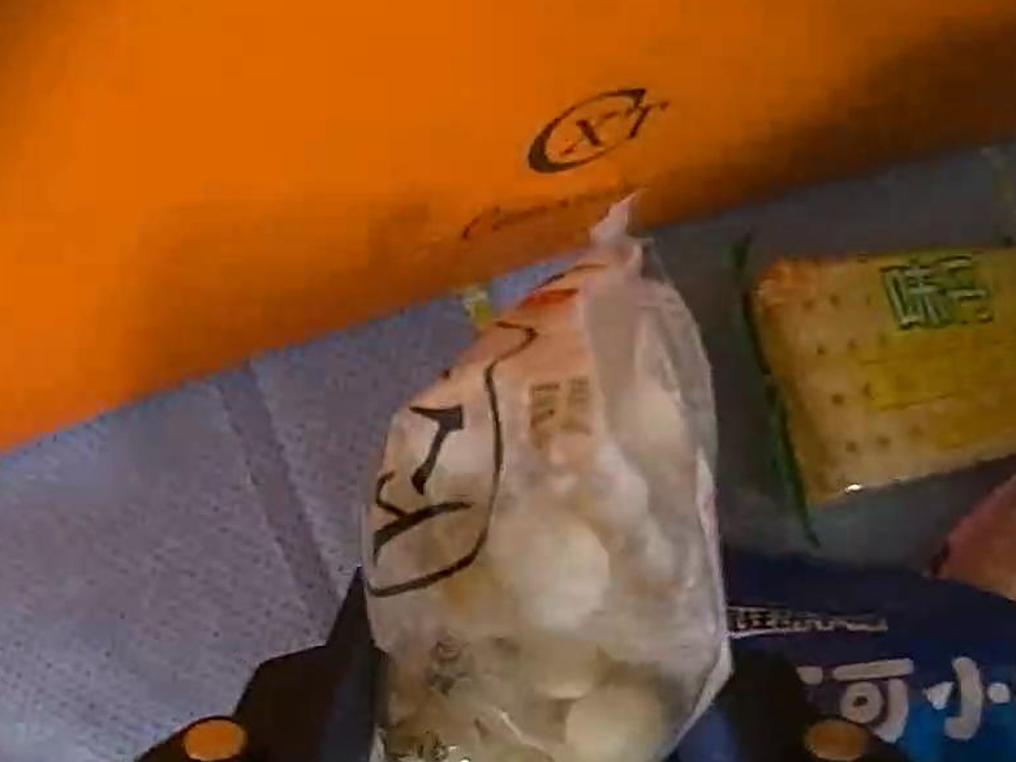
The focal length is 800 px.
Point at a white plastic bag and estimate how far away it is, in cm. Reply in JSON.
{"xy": [508, 754], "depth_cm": 8.4}
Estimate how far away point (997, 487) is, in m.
0.16
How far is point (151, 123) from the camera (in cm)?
6.7
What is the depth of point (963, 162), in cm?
18.5
